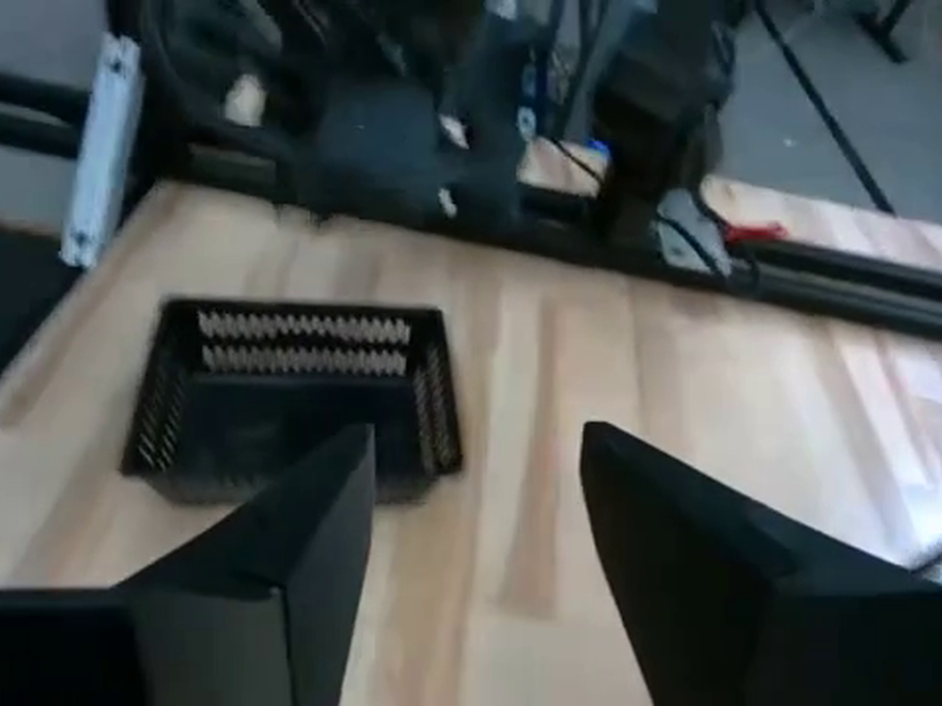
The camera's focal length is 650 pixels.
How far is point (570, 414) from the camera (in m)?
0.403
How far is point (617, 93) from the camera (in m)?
0.412
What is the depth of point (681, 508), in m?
0.074
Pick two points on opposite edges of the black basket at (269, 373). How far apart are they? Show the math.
True size ~ 15.3 cm
Edge pixels: (138, 402), (454, 402)
Size in pixels = 454 - 138 = 316 px
